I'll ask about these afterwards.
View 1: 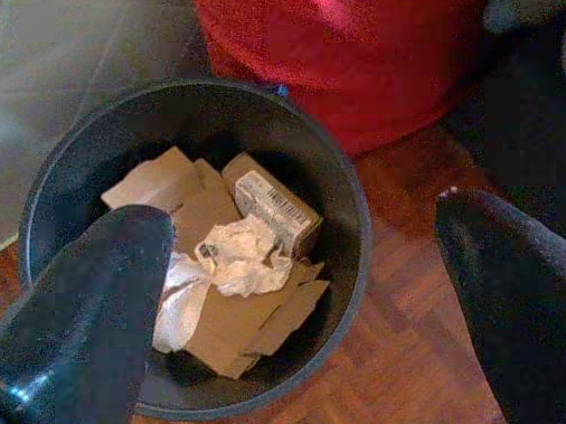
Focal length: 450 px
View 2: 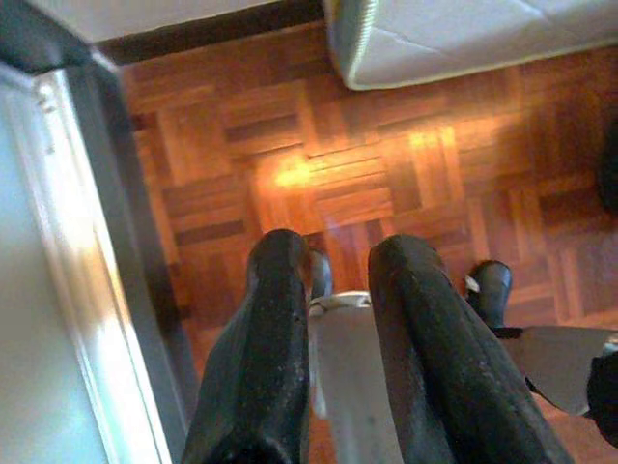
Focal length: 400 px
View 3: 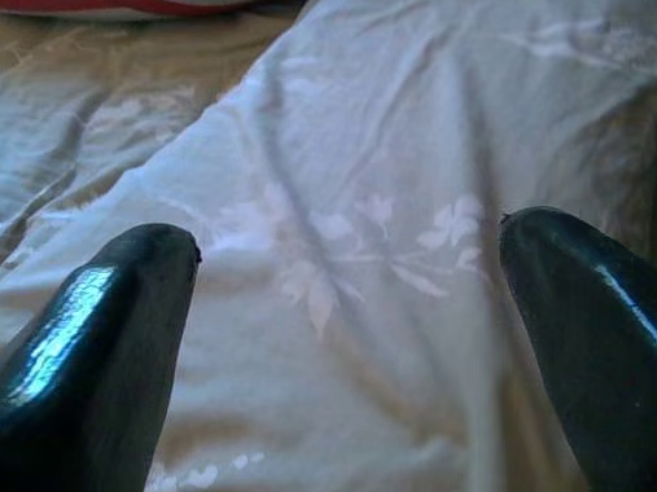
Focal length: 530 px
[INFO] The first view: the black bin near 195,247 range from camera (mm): 518
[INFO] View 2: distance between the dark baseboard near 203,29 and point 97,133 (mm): 234
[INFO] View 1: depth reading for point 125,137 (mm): 443
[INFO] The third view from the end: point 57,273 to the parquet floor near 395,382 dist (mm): 651
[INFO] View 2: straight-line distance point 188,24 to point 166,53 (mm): 72
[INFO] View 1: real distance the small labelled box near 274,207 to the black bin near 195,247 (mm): 100
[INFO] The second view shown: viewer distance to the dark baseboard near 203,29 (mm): 622
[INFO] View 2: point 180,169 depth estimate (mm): 669
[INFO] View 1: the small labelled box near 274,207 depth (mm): 516
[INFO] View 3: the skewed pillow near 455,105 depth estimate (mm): 369
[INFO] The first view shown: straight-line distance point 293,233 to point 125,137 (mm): 197
